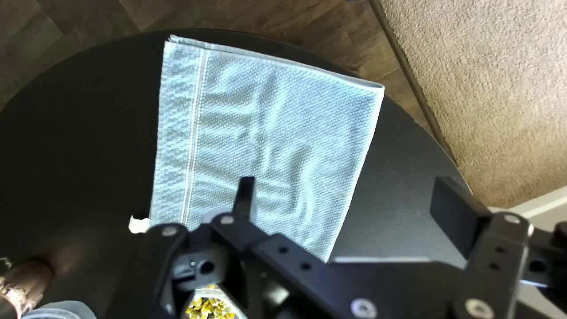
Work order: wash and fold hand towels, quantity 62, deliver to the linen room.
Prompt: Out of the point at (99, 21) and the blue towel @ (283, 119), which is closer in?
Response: the blue towel @ (283, 119)

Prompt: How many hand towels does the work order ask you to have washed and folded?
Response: The work order asks for 62 hand towels.

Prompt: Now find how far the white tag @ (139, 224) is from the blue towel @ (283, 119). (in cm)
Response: 34.4 cm

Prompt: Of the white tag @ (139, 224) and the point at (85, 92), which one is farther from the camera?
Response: the white tag @ (139, 224)

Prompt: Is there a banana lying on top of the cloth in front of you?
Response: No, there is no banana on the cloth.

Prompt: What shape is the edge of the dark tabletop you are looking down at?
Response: Rounded, like a circle

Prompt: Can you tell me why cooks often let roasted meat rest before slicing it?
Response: Resting helps the meat hold on to its juices when it is cut.

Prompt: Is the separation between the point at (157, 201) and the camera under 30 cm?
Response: no

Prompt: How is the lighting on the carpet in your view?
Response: Bright

